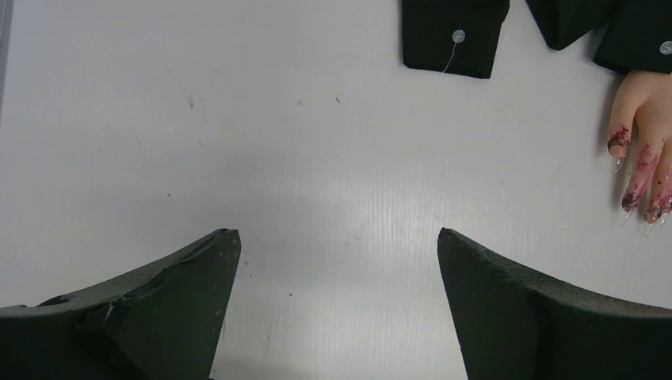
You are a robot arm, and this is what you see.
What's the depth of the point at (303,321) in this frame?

roughly 31.7 cm

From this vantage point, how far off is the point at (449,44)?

roughly 32.0 cm

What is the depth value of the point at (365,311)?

roughly 32.1 cm

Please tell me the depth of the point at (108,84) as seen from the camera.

roughly 30.4 cm

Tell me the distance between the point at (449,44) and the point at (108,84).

roughly 31.3 cm

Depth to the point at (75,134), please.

roughly 30.2 cm

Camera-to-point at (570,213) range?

roughly 33.8 cm

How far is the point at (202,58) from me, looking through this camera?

roughly 31.1 cm

